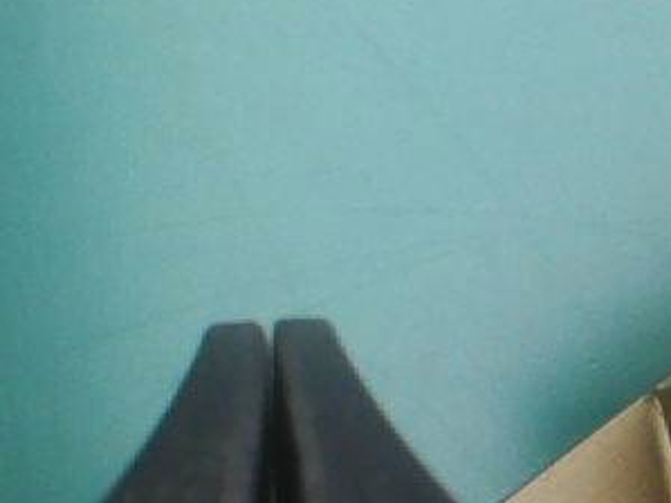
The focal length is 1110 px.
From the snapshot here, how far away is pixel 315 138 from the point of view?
0.36 metres

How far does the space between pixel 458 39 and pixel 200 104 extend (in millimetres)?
95

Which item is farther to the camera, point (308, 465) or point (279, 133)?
point (279, 133)

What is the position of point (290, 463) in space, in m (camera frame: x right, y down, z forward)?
(-0.004, 0.017, 0.095)

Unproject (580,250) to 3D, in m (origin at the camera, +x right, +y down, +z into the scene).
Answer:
(0.080, -0.001, 0.372)

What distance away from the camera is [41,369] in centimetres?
33.0

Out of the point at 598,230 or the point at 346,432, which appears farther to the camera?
the point at 598,230

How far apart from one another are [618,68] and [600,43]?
1.1 cm

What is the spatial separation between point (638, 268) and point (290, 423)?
29.6 centimetres

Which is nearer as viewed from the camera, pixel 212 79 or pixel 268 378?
pixel 268 378

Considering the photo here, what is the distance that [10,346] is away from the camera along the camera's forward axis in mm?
330

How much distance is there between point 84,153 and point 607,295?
174 millimetres

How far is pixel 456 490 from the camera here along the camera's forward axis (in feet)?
1.13

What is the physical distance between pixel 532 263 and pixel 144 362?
12.8cm

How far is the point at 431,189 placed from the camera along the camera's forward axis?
0.37 m

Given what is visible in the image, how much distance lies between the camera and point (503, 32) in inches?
15.32

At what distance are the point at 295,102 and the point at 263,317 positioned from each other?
0.07 metres

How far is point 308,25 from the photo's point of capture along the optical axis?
1.231 ft

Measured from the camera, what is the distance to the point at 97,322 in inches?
13.23

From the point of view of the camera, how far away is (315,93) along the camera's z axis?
0.37 metres

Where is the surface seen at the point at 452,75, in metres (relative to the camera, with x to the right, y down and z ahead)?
(0.040, -0.061, 0.381)
